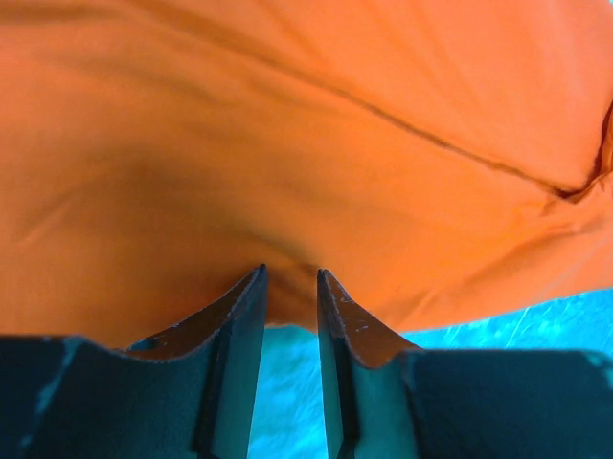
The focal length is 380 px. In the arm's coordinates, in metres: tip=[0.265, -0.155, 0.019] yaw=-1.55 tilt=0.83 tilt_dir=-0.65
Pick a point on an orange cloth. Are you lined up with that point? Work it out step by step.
Orange cloth: pixel (409, 147)
Going straight down, the gripper lands at: (277, 268)
Offset right in the picture: about 0.069 m
Offset up in the picture: about 0.049 m
Picture right, in the arm's axes = (cos(yaw), sin(yaw)) = (cos(-1.55), sin(-1.55)) = (0.021, -1.000)
Picture up, in the arm's axes = (-sin(yaw), cos(yaw)) = (1.000, 0.021)
Move = offset right * picture right + offset up * picture up = 0.069 * (0.021, -1.000) + 0.049 * (1.000, 0.021) = (0.050, -0.068) m
Target = tip + move = (0.265, -0.155) + (0.050, -0.068) = (0.315, -0.223) m
Distance to move = sqrt(0.050^2 + (-0.068)^2) = 0.084 m
Lined up (within 0.02 m)? 0.084 >= 0.02, so no
